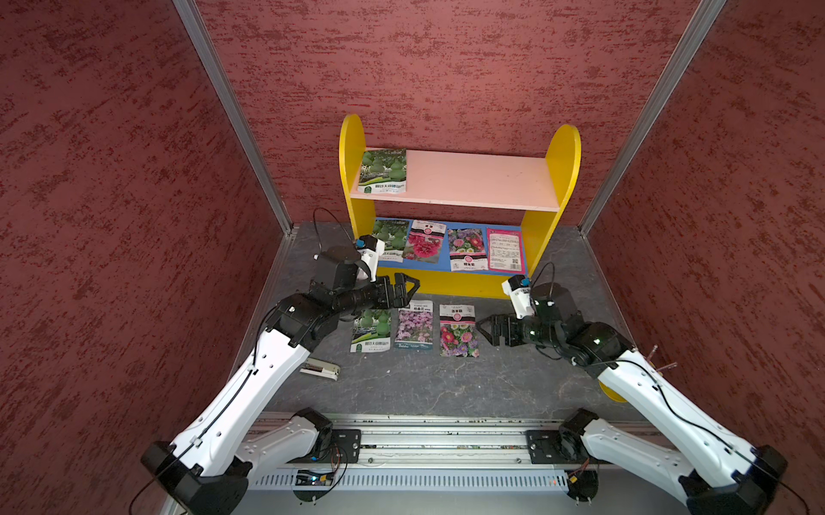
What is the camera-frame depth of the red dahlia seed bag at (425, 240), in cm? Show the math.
Edges: (408, 237), (442, 244)
Physical size ~ 10.9 cm
Apparent size = sqrt((442 - 408)**2 + (244 - 237)**2) = 35 px
Focal length ~ 310 px
Depth = focal length * physical size / apparent size = 310 * 10.9 / 35 = 96.5 cm
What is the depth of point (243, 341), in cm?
97.8
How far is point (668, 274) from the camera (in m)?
0.855
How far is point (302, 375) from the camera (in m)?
0.858
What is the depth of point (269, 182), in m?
1.082
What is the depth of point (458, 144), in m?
0.992
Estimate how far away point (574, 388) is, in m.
0.851
